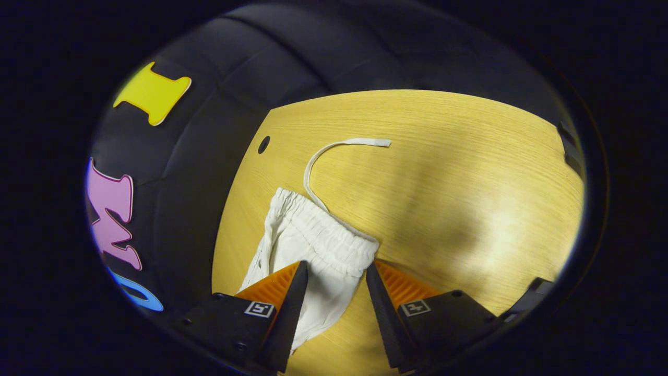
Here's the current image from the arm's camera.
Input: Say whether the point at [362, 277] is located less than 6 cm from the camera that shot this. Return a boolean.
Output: False
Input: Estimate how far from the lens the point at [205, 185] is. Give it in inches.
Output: Looks like 14.7 in.
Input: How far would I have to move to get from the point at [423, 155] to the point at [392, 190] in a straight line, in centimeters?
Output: 4.8 cm
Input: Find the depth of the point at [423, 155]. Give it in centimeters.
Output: 13.5 cm, roughly.
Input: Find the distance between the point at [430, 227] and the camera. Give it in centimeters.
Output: I'd estimate 11.6 cm.
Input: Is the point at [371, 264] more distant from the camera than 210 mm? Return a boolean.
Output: False
